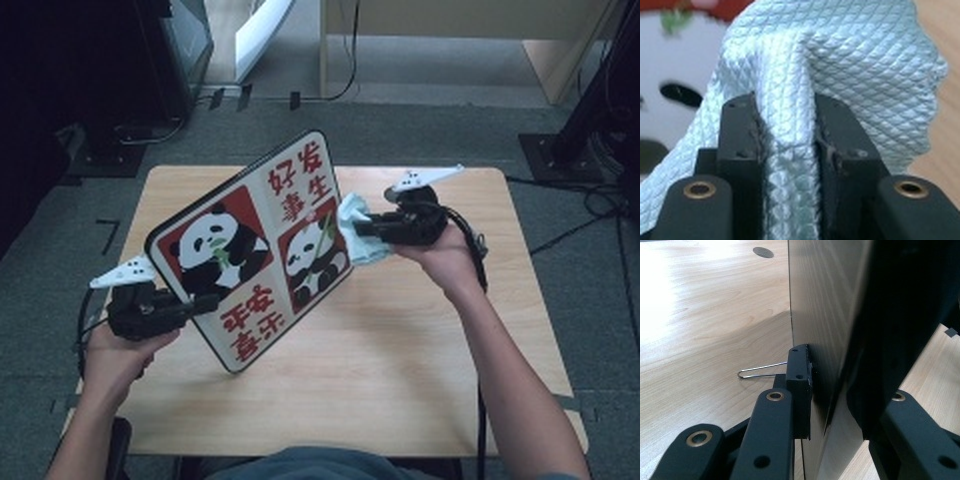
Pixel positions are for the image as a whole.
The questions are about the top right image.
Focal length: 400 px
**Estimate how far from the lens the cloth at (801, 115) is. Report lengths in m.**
0.089 metres

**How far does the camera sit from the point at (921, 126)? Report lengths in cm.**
10.9 centimetres

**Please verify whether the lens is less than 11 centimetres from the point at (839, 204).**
yes

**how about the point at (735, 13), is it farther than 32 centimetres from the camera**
no

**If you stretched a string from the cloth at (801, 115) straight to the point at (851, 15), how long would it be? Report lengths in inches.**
1.2 inches

